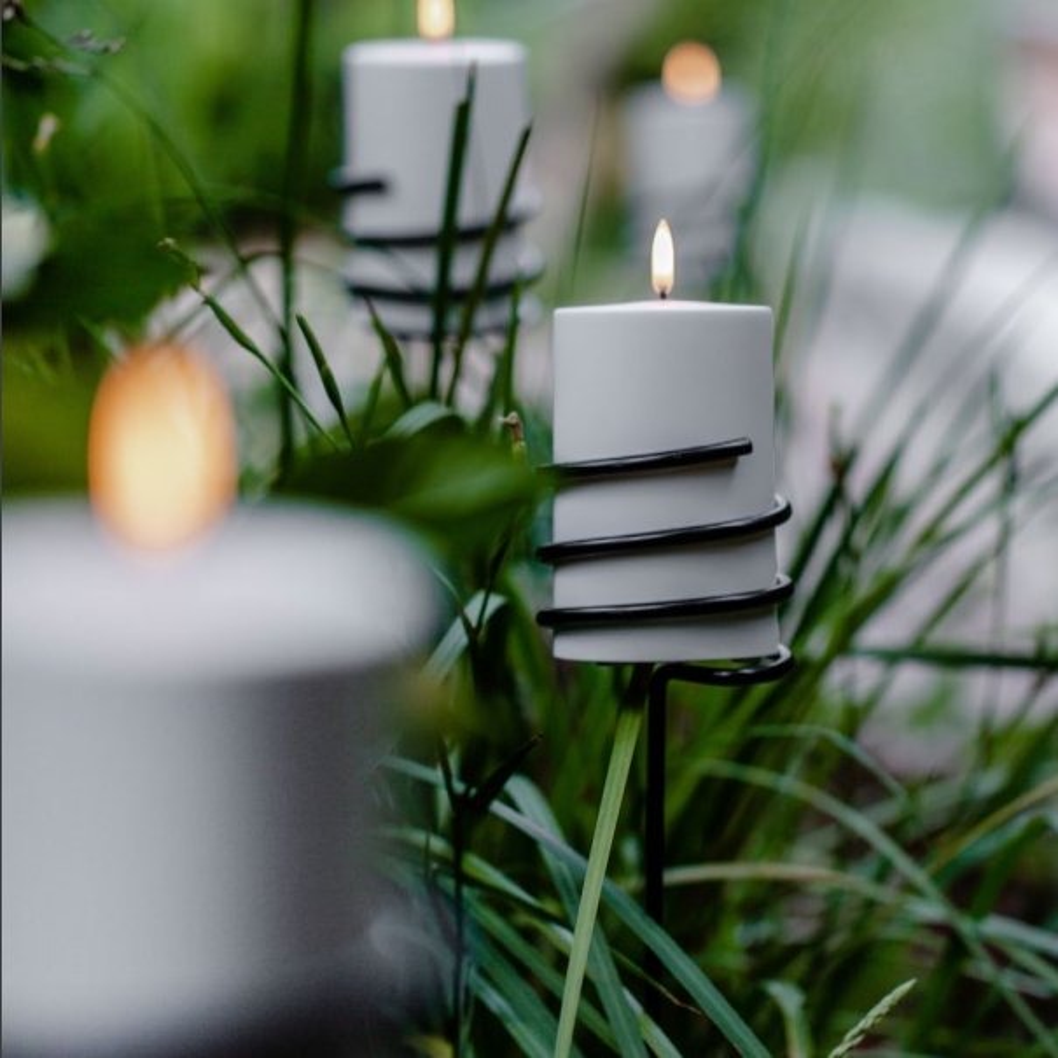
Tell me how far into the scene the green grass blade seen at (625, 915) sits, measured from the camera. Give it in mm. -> Approximately 874 mm
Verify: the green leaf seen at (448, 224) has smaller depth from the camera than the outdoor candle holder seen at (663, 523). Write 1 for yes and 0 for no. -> 0
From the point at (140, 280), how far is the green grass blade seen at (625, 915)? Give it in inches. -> Approximately 13.0 in
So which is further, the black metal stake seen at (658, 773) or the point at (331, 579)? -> The black metal stake seen at (658, 773)
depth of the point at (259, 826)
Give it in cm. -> Approximately 60.1 cm
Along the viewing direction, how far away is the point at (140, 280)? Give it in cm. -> Approximately 63.1 cm
